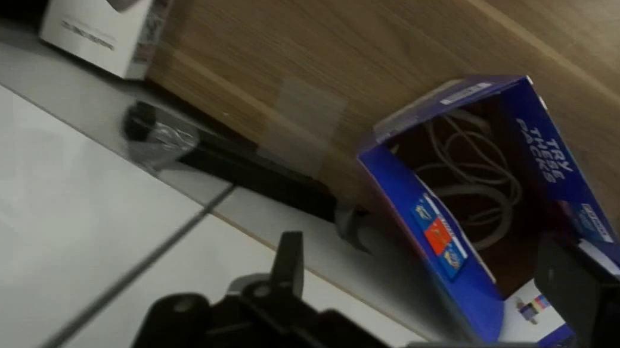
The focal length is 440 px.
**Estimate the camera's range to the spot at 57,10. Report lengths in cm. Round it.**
56 centimetres.

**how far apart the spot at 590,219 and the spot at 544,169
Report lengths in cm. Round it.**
7 centimetres.

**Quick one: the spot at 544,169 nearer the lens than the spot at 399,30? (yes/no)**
Yes.

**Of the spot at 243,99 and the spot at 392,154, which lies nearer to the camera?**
The spot at 392,154.

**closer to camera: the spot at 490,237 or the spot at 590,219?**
The spot at 590,219.

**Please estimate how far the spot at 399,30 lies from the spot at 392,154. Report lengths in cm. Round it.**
23 centimetres.

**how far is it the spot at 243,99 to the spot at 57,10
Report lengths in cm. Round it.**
24 centimetres.

